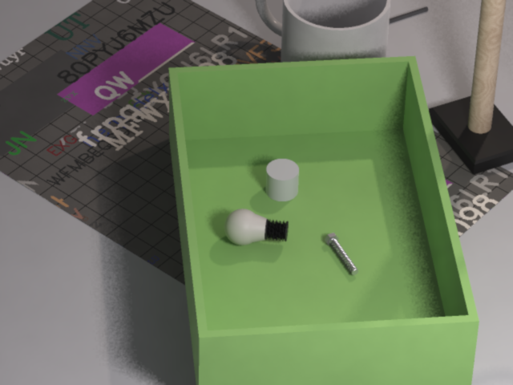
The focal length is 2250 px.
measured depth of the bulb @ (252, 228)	1.74 m
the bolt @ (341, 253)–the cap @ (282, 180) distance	0.08 m
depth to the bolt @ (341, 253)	1.74 m
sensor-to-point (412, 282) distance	1.73 m
